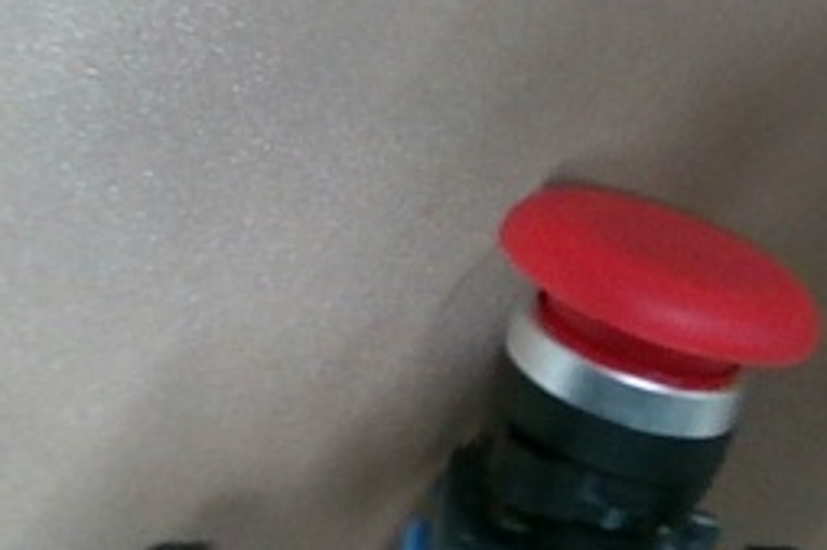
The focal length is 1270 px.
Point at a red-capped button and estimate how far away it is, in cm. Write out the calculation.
Pixel: (643, 275)
Endpoints: (504, 246), (820, 336)
Size in pixels = sqrt((820 - 504)^2 + (336 - 246)^2) = 329 px
Real size ≈ 3.6 cm
Distance = focal length * real size / size in pixels = 1270 * 3.6 / 329 = 13.9 cm
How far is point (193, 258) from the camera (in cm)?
16.2
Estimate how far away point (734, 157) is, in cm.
16.4
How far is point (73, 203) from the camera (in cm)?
16.0
